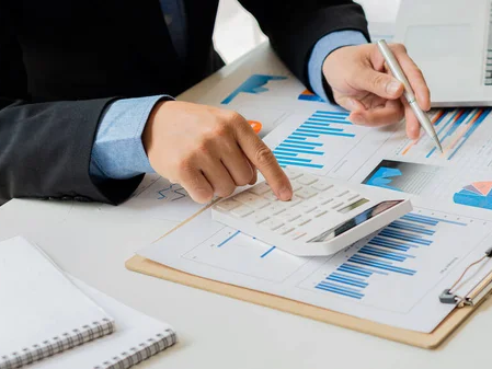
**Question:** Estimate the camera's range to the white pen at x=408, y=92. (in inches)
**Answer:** around 49.3 in

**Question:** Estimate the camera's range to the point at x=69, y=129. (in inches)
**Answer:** around 45.8 in

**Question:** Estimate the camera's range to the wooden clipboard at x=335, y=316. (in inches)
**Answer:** around 37.7 in

